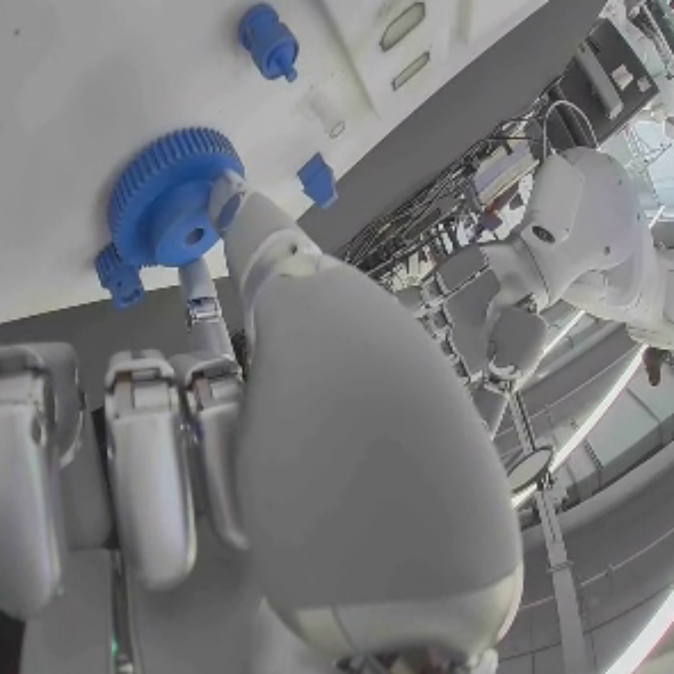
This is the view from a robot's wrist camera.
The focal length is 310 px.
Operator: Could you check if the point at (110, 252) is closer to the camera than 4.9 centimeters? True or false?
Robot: False.
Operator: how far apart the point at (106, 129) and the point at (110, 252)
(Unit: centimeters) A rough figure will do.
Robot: 6 centimeters.
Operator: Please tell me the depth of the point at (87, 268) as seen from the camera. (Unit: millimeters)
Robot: 110 millimeters.
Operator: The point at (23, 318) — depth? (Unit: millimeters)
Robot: 98 millimeters.
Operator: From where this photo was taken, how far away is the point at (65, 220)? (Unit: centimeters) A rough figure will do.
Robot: 8 centimeters.
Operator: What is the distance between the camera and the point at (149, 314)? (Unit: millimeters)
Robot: 214 millimeters.
